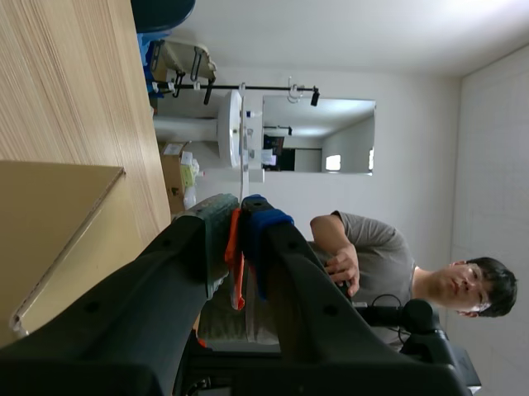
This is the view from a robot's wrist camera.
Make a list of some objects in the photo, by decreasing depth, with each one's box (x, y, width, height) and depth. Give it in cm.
1. wall mirror: [262, 96, 113, 79], 265.2 cm
2. white pedestal sink: [154, 91, 88, 76], 214.0 cm
3. brown cardboard box: [160, 142, 27, 72], 203.9 cm
4. eyeglasses: [467, 263, 24, 50], 90.5 cm
5. brown cardboard box: [0, 162, 143, 184], 13.7 cm

